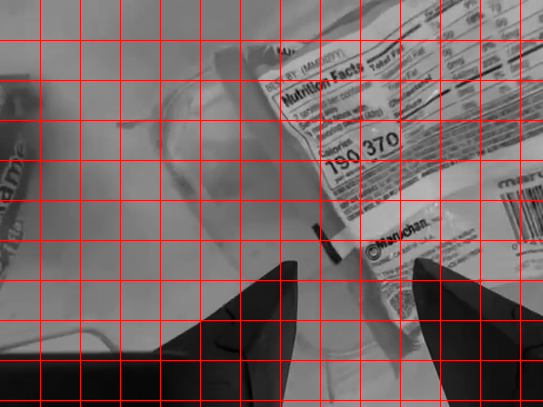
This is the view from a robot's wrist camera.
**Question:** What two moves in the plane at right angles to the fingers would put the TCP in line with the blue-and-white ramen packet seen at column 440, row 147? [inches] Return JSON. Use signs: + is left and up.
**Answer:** {"left_in": -1.1, "up_in": 1.3}

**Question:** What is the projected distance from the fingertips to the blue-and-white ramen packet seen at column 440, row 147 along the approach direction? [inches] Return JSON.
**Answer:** {"estimate_in": 0.6}

